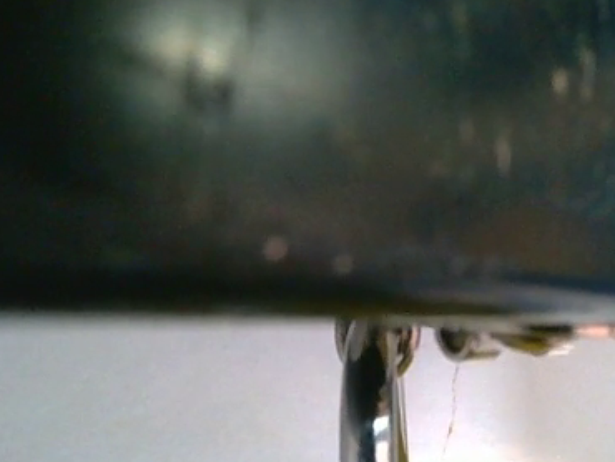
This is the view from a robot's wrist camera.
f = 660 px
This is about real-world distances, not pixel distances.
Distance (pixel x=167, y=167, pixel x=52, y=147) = 0.3 inches
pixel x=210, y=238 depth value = 1.8 inches
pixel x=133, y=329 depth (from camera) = 4.7 inches
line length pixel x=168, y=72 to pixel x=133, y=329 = 3.3 inches
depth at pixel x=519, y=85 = 2.1 inches
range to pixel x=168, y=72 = 1.7 inches
